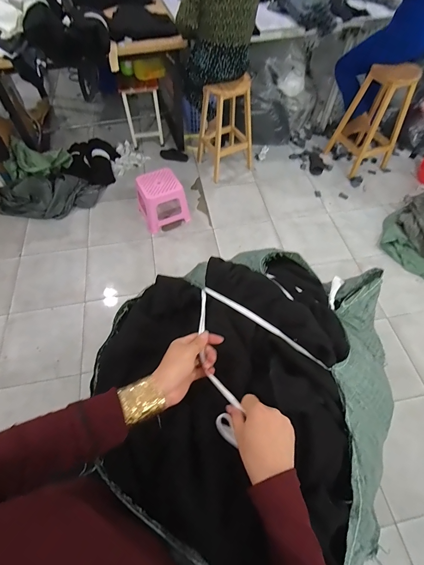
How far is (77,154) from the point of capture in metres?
2.06

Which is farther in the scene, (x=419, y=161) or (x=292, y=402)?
(x=419, y=161)

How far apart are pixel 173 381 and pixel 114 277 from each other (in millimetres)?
1443

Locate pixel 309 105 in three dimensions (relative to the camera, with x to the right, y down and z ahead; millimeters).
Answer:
(783, -1416, 2337)

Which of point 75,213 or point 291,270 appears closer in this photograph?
point 291,270

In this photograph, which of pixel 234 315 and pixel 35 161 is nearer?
pixel 234 315

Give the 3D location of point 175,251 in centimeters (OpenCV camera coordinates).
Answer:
(-22.5, -19.1, 181.0)

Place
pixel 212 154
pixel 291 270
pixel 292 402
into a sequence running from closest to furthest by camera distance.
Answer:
1. pixel 292 402
2. pixel 291 270
3. pixel 212 154

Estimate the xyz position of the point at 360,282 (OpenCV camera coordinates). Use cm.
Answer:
(29.6, 0.0, 58.2)

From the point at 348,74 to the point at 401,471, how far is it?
2.40 metres

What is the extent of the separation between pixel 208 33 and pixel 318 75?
131.3cm

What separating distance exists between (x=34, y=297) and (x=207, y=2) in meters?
1.74

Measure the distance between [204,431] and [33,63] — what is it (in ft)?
6.21

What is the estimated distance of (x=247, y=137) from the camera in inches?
78.96

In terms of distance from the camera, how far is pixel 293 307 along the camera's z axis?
19.35 inches

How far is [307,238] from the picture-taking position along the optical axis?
1885 millimetres

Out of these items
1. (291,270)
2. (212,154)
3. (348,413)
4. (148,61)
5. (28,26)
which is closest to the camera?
(348,413)

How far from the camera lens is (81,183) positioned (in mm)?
1962

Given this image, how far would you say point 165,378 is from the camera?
38.0cm

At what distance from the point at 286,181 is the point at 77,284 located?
1605mm

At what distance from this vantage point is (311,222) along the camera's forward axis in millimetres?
1961

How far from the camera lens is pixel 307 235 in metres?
1.90

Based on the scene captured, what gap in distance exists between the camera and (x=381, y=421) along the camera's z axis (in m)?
0.56
